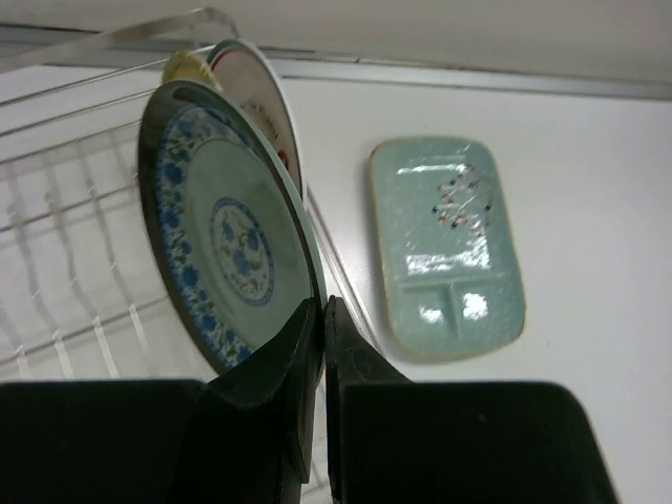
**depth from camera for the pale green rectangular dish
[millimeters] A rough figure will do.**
404 millimeters

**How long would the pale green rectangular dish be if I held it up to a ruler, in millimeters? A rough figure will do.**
219 millimeters

